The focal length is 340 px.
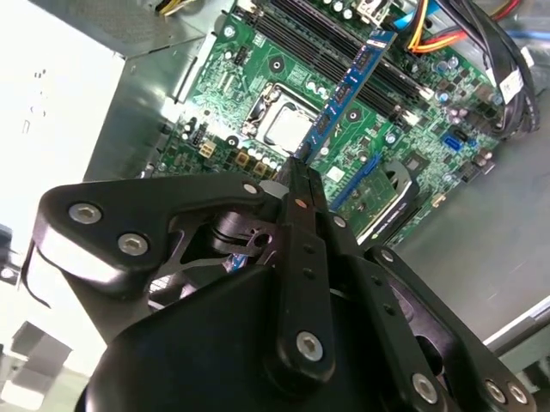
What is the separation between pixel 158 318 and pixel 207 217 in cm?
4.3

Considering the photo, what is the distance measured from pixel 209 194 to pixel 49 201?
41 mm

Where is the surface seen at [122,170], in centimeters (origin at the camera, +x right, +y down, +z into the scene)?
(-10.7, -2.3, 23.9)

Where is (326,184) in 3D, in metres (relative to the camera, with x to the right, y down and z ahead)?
(0.048, -0.017, 0.316)

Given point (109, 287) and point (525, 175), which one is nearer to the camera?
point (109, 287)

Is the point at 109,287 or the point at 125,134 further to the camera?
the point at 125,134

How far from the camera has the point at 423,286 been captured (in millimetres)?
113

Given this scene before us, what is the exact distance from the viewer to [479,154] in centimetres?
28.9

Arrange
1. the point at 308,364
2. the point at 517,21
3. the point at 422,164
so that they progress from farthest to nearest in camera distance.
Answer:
1. the point at 422,164
2. the point at 517,21
3. the point at 308,364

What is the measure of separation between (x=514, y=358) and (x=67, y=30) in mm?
271

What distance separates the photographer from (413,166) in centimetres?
30.2

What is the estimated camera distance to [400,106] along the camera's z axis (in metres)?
0.271

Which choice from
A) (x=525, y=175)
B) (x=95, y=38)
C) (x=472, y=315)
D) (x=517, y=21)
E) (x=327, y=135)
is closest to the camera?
(x=95, y=38)

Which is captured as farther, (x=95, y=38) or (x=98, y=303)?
(x=95, y=38)

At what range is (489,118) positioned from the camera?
0.274 meters

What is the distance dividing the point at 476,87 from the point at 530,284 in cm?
15.5

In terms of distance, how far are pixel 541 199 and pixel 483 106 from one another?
87mm

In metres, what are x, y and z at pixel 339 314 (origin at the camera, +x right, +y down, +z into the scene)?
(0.017, 0.028, 0.087)

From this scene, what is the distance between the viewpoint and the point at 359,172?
0.303 m

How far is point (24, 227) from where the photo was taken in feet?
0.586

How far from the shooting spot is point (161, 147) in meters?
0.307

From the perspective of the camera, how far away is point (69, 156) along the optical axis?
158 mm

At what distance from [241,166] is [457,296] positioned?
0.205 metres
